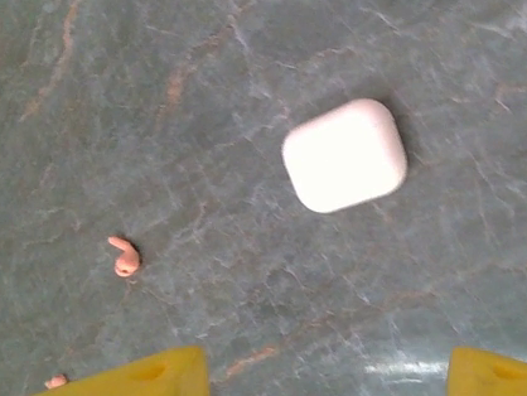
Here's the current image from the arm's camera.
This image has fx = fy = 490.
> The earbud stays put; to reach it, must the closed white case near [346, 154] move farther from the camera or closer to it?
Farther
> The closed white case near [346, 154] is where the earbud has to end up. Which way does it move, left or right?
Right
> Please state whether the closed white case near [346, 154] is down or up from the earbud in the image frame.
Up
